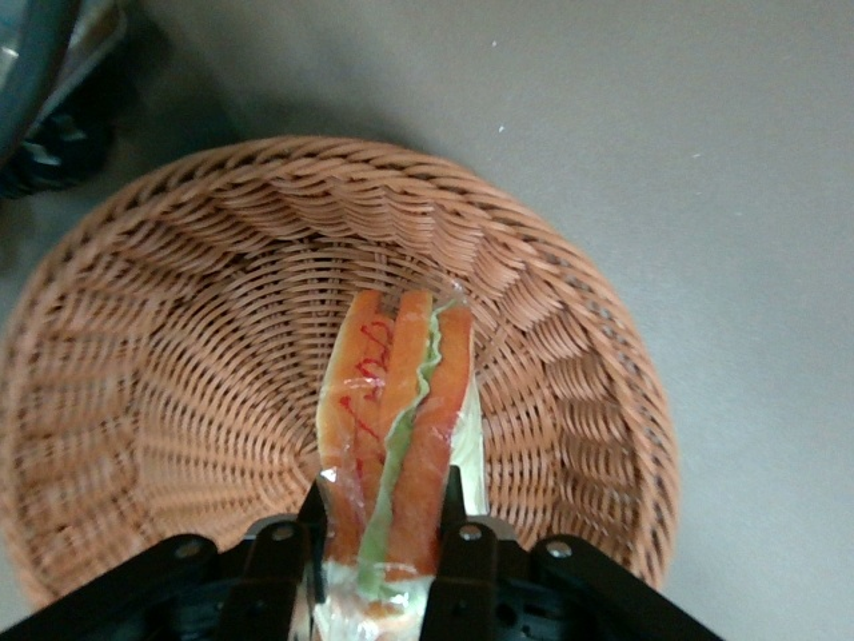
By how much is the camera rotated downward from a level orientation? About 79°
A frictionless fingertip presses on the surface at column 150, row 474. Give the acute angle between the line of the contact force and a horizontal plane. About 87°
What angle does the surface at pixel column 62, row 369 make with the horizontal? About 57°
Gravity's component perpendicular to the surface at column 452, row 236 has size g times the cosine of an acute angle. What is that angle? About 60°
